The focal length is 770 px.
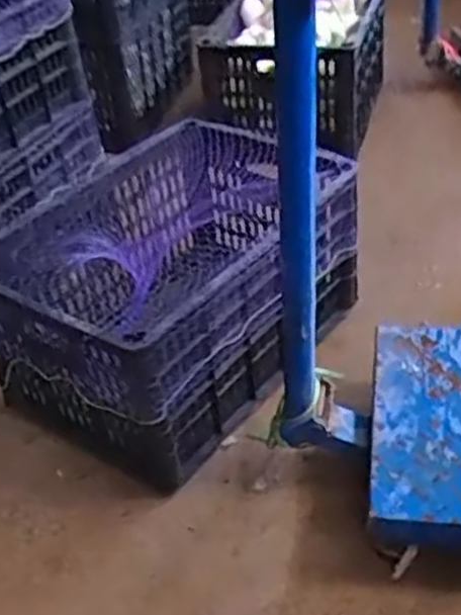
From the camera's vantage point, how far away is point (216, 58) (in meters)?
1.470

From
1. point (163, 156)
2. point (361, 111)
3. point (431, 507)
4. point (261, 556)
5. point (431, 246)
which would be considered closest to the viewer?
point (431, 507)

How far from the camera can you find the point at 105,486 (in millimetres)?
942

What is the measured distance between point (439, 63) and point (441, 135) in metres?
0.199

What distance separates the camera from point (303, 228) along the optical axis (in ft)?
2.398

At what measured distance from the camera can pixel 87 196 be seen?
1.048m

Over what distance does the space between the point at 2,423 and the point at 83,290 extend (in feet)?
0.685

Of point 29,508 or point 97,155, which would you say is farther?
point 97,155

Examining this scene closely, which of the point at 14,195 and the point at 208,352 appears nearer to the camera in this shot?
the point at 208,352

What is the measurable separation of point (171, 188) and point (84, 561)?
559mm

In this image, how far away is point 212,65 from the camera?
4.784 feet

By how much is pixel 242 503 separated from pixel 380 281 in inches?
18.45

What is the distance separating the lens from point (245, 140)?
3.596ft

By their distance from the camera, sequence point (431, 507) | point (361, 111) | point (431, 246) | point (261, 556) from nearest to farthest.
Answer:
point (431, 507)
point (261, 556)
point (431, 246)
point (361, 111)

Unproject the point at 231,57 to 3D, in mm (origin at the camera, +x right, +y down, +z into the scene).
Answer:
(2, -458, 1452)

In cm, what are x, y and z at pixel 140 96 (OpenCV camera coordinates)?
(-19.9, -46.5, 175.3)

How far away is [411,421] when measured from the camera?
2.799ft

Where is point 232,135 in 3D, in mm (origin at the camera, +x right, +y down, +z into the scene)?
(3, -243, 1113)

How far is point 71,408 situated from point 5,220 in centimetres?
33.2

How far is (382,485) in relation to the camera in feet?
2.565

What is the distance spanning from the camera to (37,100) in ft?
3.840

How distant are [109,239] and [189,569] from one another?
45.6 centimetres
